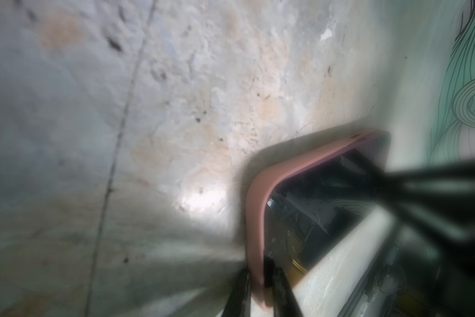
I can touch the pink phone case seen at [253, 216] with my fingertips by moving 0.2 cm left, 3.5 cm up and 0.2 cm forward.
